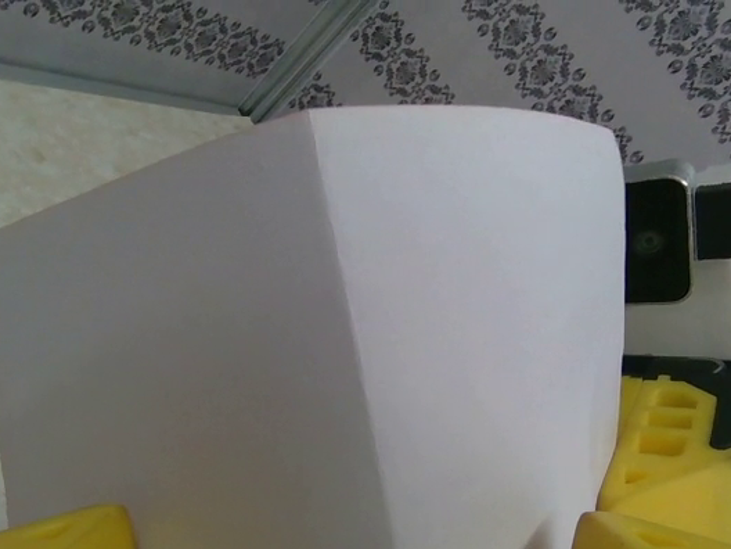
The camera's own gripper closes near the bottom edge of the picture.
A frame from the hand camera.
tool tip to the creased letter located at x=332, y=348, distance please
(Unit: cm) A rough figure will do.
4 cm
